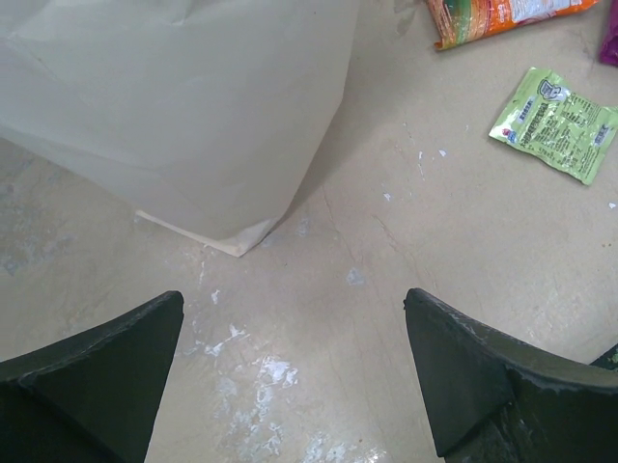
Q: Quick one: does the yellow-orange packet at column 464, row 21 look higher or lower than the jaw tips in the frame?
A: In the frame, the yellow-orange packet at column 464, row 21 appears higher than the jaw tips.
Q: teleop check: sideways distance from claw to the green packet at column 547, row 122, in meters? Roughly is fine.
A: Should be 0.24 m right.
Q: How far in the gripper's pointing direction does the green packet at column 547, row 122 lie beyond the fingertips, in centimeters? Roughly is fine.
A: Roughly 24 cm.
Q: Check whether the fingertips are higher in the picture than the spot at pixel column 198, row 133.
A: No.
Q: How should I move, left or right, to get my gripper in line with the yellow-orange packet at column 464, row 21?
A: Right, that's it.
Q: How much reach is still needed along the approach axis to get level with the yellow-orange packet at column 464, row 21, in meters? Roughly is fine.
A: I'd say 0.33 m.
